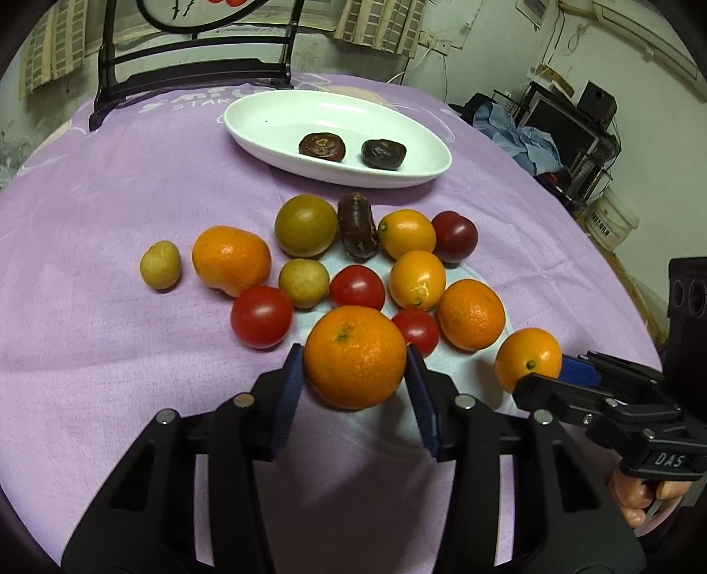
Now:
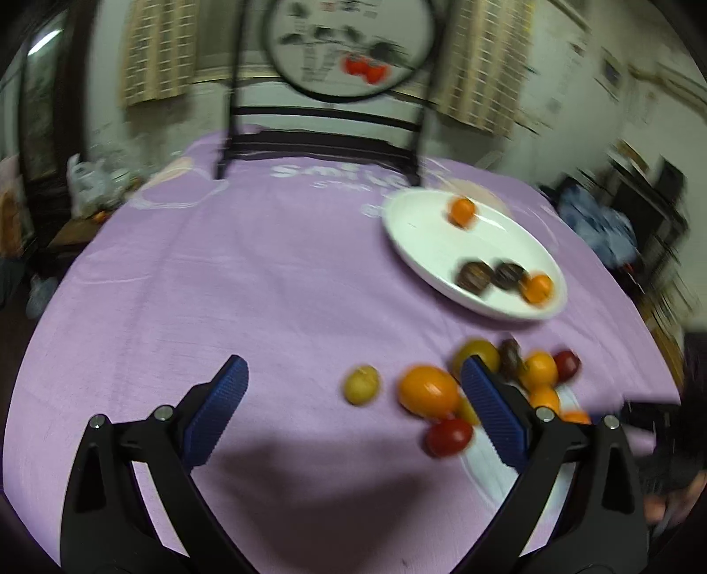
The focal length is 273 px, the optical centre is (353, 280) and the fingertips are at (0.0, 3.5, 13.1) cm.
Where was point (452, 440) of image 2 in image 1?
[258, 314]
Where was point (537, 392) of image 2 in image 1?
[406, 259]
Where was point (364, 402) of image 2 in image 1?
[160, 283]
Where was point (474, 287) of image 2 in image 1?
[317, 154]
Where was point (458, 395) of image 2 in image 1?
[270, 260]
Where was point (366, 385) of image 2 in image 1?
[156, 260]
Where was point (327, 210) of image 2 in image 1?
[180, 126]
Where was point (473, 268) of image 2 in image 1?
[314, 137]
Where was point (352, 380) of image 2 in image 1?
[144, 258]
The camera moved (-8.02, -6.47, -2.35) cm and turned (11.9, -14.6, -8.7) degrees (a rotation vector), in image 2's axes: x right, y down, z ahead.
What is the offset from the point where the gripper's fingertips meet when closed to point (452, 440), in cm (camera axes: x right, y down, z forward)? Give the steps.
Same point in image 1: (258, 314)
Lens distortion: too large to triangulate
Depth: about 14.0 cm
Right of the camera: about 6.2 cm
Down from the camera: about 9.9 cm
From the fingertips = (right, down, depth) - fingertips = (6.2, 9.9, 14.0) - (0.0, 3.5, 13.1) = (6.2, 6.4, 0.9) cm
Is that point where the fingertips would close? no
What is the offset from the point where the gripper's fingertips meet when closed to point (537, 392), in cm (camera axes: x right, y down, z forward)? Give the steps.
Same point in image 1: (406, 259)
Lens distortion: too large to triangulate
Depth: about 16.9 cm
Right of the camera: about 14.8 cm
Down from the camera: about 9.0 cm
From the fingertips = (right, down, depth) - fingertips = (14.8, 9.0, 16.9) - (0.0, 3.5, 13.1) = (14.8, 5.5, 3.8) cm
Is that point where the fingertips would close? no
